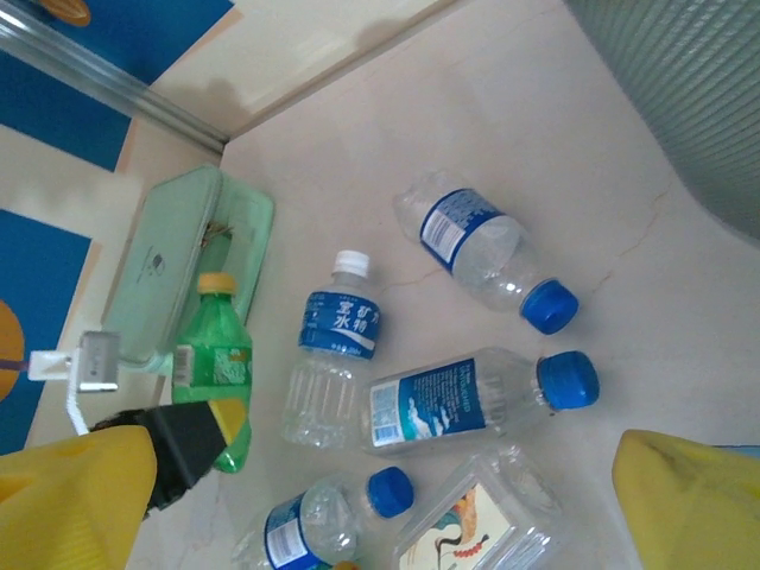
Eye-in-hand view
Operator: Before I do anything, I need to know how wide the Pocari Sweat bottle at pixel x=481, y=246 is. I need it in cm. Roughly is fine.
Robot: 5
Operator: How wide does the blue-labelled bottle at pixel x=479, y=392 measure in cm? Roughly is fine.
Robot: 5
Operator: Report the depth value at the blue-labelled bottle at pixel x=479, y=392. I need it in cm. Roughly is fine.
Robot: 26
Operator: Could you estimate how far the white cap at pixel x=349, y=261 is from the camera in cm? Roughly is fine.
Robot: 40
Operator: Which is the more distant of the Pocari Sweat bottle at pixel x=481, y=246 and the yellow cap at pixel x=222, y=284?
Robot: yellow cap
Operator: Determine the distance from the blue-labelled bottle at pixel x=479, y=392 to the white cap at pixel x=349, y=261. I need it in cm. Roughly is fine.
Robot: 18
